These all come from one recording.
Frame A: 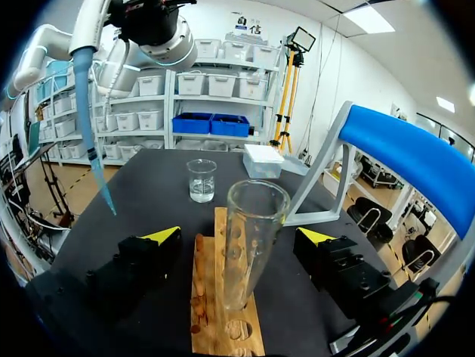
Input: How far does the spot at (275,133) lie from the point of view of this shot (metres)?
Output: ~1.67 m.
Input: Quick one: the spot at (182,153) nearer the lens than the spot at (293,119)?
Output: Yes.
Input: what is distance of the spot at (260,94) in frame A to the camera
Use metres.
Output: ~1.50 m.
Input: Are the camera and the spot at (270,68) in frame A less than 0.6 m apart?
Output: No.
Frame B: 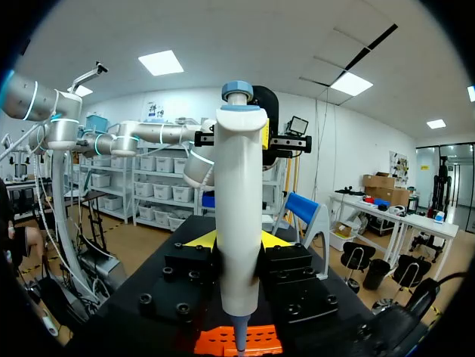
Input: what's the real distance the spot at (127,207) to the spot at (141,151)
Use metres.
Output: ~1.07 m.
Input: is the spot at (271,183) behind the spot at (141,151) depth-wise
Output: No.
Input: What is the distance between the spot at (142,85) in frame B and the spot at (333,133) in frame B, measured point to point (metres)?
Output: ~4.00 m.
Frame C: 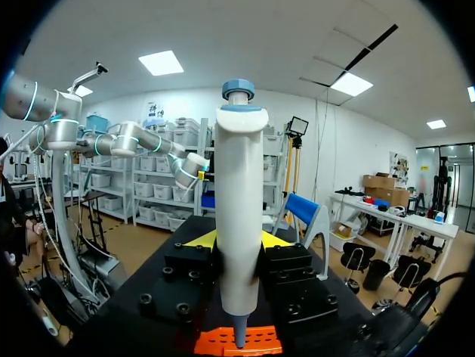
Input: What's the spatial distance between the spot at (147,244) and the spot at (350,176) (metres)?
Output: ~3.82 m.
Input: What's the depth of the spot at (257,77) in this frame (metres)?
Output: ~2.25 m.
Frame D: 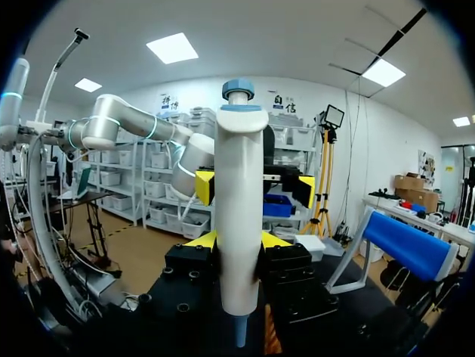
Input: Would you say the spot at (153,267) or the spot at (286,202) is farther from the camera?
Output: The spot at (286,202).
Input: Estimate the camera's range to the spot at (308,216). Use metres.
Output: ~1.82 m.
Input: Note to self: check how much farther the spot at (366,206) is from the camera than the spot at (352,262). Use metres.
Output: ~1.52 m.
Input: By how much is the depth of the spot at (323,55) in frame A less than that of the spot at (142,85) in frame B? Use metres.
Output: 0.69 m.
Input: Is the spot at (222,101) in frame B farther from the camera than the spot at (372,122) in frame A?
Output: Yes.
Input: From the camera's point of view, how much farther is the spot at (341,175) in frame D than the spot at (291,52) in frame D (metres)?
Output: ~0.66 m.
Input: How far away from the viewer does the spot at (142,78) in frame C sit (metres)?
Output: ~2.13 m.
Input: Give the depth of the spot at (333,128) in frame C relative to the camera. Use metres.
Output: ~2.69 m.
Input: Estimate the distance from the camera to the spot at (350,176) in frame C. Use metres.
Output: ~2.74 m.
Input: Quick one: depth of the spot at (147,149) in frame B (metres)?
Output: ~2.60 m.
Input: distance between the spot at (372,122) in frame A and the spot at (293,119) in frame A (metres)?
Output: ~2.32 m.
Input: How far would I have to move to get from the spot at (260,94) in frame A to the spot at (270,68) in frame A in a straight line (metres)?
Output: ~0.34 m.
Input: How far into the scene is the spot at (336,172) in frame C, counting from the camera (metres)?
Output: ~2.73 m.
